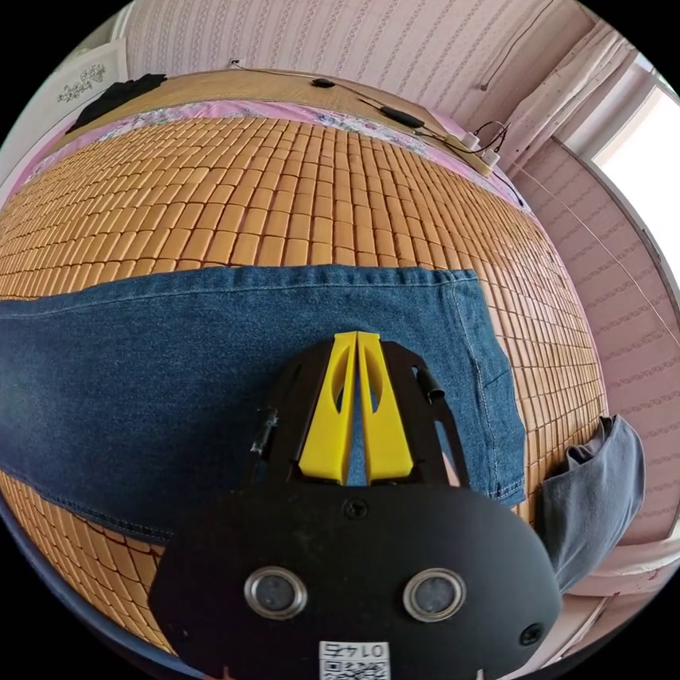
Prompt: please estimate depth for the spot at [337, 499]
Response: Somewhere near 4.7 cm.

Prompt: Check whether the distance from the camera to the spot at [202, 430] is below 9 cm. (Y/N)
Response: N

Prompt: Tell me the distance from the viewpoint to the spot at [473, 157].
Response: 50.0 cm from the camera.

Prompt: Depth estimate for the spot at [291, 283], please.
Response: 19.0 cm.

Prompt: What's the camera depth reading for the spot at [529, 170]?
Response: It's 84.9 cm away.

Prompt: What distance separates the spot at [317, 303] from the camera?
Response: About 18.9 cm.

